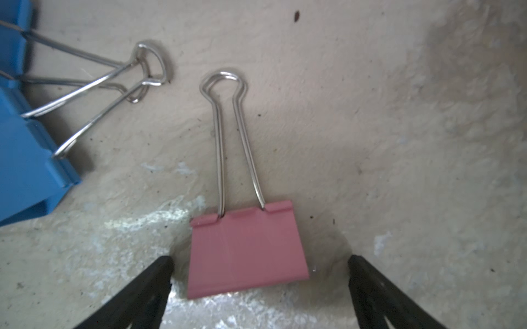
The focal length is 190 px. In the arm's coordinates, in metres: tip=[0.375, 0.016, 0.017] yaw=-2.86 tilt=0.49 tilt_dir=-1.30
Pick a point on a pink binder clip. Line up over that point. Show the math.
Pink binder clip: at (245, 250)
Where the gripper would land: (261, 268)
Error right in the image ≈ -0.008 m
Error up in the image ≈ 0.013 m
Image right, in the arm's axes = (cos(yaw), sin(yaw)) = (cos(-2.86), sin(-2.86)) = (-0.961, -0.278)
Image up, in the arm's axes = (-sin(yaw), cos(yaw)) = (0.278, -0.961)
Move = error right · image right + error up · image up = -0.008 · (-0.961, -0.278) + 0.013 · (0.278, -0.961) = (0.011, -0.010) m
New position = tip + move = (0.375, 0.016) + (0.011, -0.010) = (0.386, 0.006) m
Length of the move = √(0.011² + (-0.010)²) = 0.015 m
Lined up before moving (within 0.02 m)? 0.015 < 0.02, so yes
